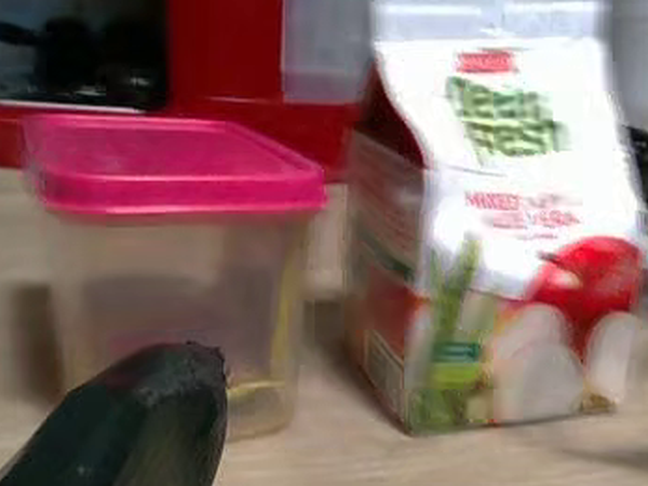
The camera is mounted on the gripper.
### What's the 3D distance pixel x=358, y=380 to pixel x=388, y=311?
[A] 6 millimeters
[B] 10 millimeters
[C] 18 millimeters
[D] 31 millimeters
[D]

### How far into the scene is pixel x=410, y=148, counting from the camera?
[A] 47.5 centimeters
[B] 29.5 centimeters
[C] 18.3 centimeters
[C]

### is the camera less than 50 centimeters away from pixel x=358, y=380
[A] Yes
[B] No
[A]

